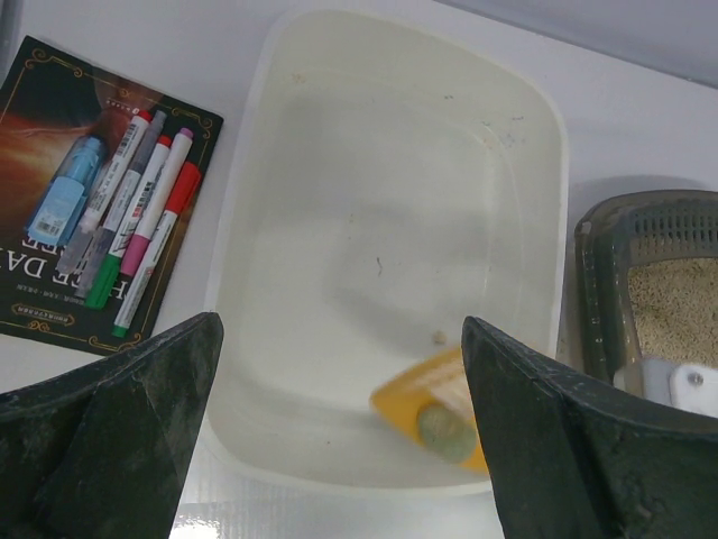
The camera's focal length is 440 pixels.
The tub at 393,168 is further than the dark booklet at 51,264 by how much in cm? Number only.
9.7

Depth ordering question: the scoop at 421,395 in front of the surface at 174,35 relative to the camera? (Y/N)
Y.

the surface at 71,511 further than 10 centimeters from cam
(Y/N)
N.

